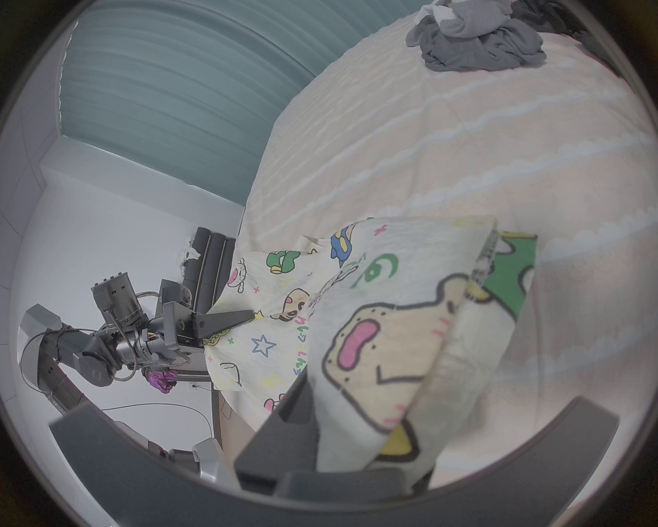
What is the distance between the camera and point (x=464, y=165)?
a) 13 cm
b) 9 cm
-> a
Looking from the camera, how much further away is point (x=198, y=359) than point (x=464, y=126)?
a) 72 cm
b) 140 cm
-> b
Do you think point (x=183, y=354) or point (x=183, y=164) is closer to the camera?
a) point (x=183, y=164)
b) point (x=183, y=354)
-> b
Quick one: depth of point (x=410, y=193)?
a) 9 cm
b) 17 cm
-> b
